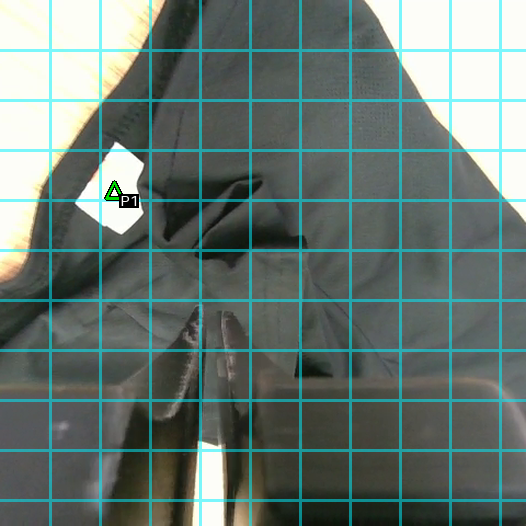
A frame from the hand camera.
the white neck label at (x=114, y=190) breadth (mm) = 21
